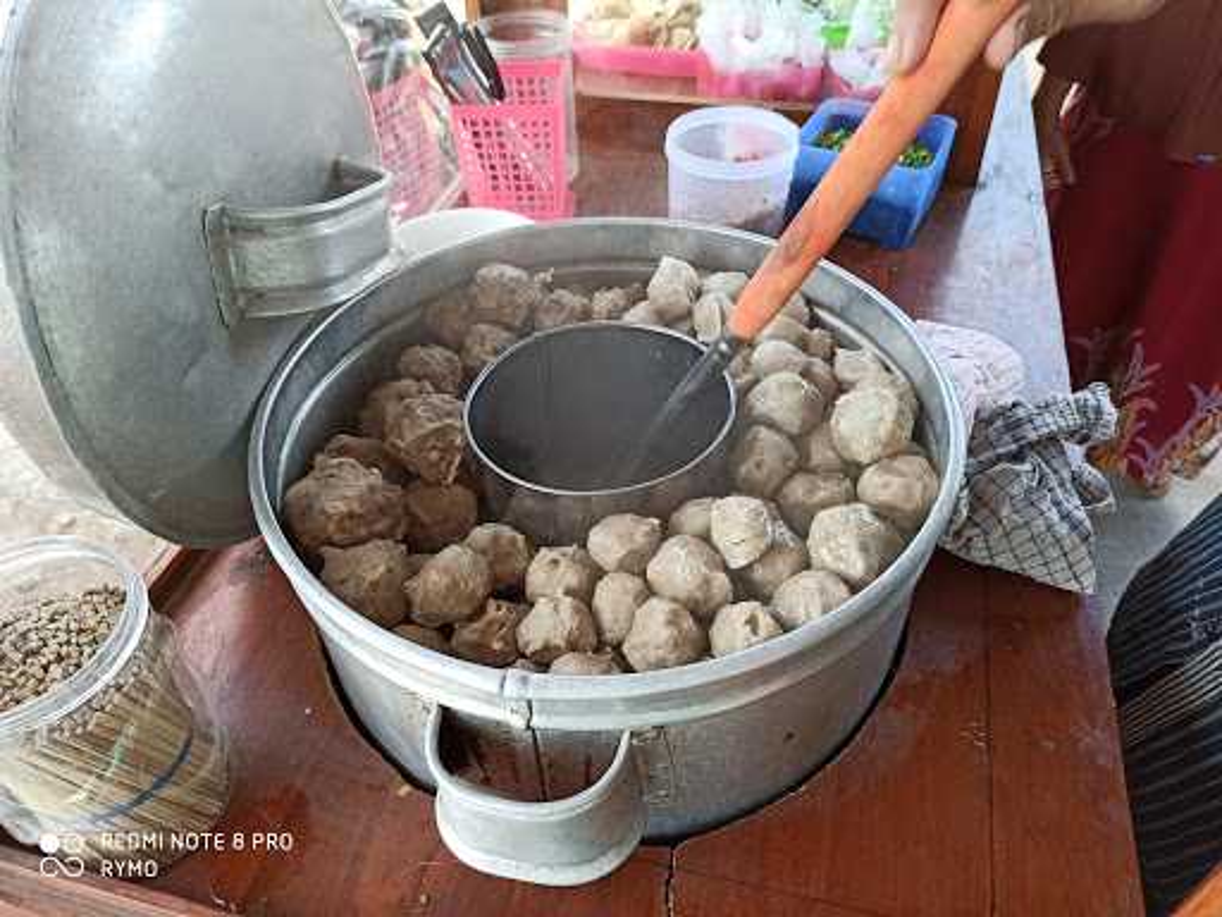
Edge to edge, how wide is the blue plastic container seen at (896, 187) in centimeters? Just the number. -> 11
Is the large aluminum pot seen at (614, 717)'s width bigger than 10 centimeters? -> Yes.
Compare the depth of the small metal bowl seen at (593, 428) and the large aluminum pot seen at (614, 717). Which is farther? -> small metal bowl
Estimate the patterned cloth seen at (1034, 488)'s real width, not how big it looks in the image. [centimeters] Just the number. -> 11
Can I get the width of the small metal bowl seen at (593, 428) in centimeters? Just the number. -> 16
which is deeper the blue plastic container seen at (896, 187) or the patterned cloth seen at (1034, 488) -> blue plastic container
